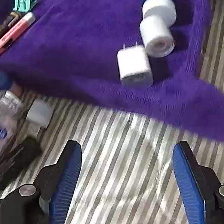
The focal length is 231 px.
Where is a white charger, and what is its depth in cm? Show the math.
Pixel: (133, 65)
Opposite edges: (118, 69), (150, 63)
Size in the image = √((150 − 118)² + (69 − 63)²) = 33 px
Real size ≈ 2.8 cm
Depth = focal length × real size / size in the image = 231 × 2.8 / 33 = 19.6 cm
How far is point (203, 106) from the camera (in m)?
0.164
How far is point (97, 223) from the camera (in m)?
0.163
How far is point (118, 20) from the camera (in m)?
0.269
